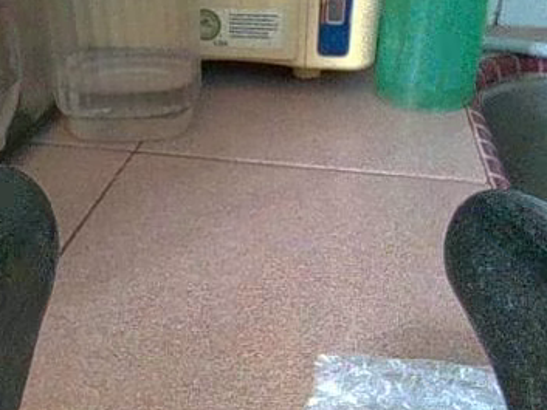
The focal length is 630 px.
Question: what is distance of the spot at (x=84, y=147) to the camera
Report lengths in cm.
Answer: Estimated at 33cm.

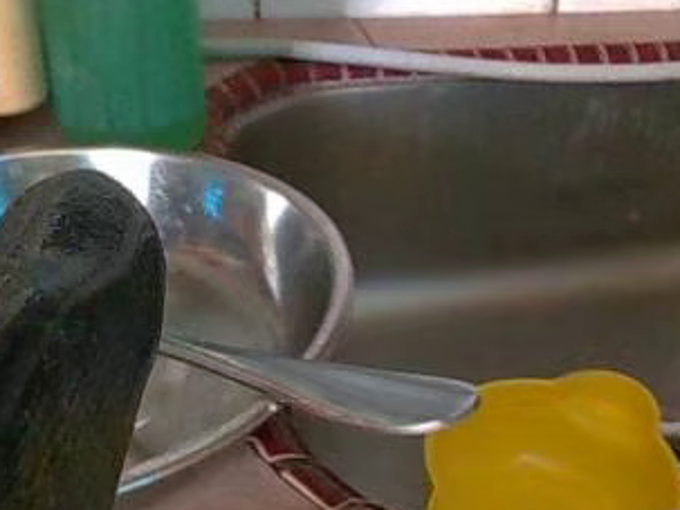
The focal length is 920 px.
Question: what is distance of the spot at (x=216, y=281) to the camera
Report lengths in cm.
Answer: Estimated at 28cm.

